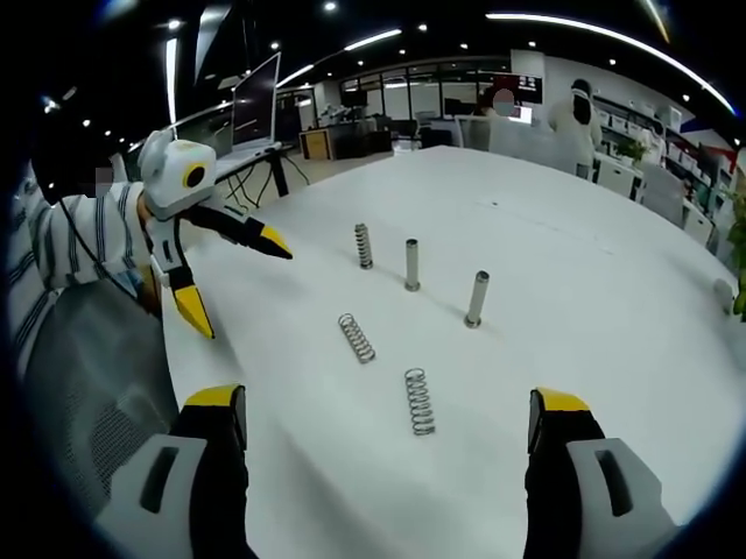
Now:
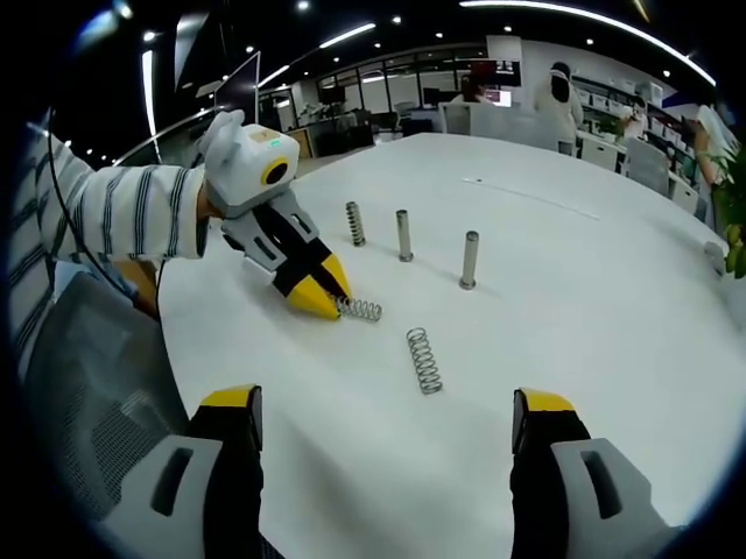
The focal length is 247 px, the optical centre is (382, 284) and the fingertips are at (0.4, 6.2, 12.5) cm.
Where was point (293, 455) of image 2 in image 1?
[284, 464]
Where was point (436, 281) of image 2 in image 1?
[441, 316]
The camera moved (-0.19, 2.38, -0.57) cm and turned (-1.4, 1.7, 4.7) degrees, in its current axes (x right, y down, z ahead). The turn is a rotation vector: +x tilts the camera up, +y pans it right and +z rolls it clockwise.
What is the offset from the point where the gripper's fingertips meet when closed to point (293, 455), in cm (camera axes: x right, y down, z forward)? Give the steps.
Same point in image 1: (284, 464)
Lens distortion: too large to triangulate
Estimated depth ≈ 13.3 cm
Right of the camera ≈ -6.2 cm
Down from the camera ≈ 11.9 cm
From the fingertips = (right, down, depth) − fingertips = (-6.2, 11.9, 13.3) − (0.4, 6.2, 12.5) = (-6.6, 5.7, 0.8) cm
Between the fingers? no
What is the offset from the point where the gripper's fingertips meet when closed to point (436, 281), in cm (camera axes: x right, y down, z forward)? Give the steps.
Same point in image 1: (441, 316)
Lens distortion: small
With the camera's turn undone = (441, 316) rotated by (1.4, -1.7, -4.7) degrees = (435, 305)
Disparity in y = 305 − 281 = 24 px
Pixels from centre = 305 − 284 = 21 px
Depth = (focal length × move down − pixels from centre × move ahead) ÷ disparity = (247 × 2.38 − 21 × (-0.57)) ÷ 24 = (587.86 − (-11.97)) ÷ 24 = 599.83 ÷ 24 = 25.0 cm
Right of the camera = (x − centre x) × depth ÷ focal length = (436 − 382) × 25.0 ÷ 247 = 5.5 cm
Down from the camera = (y − centre y) × depth ÷ focal length = (281 − 284) × 25.0 ÷ 247 = -0.3 cm
From the fingertips = (right, down, depth) − fingertips = (5.5, -0.3, 25.0) − (0.4, 6.2, 12.5) = (5.1, -6.5, 12.5) cm
Between the fingers? no
